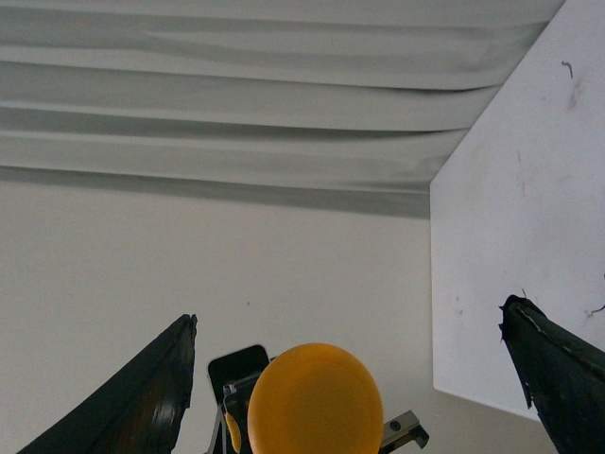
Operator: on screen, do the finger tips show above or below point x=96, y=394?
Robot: above
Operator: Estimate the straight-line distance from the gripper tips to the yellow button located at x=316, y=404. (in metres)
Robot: 0.022 metres
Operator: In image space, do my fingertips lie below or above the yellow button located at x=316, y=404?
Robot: above
